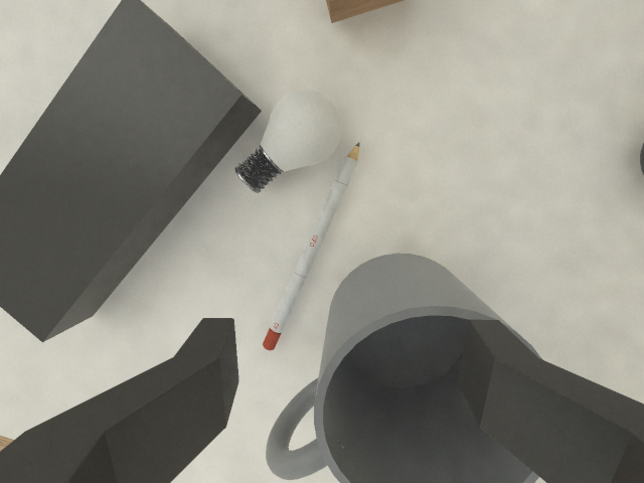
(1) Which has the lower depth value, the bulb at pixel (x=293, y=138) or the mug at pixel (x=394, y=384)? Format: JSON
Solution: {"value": "bulb"}
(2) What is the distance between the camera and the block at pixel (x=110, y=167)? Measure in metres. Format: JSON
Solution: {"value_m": 0.162}
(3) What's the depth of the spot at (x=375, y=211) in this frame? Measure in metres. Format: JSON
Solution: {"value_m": 0.191}
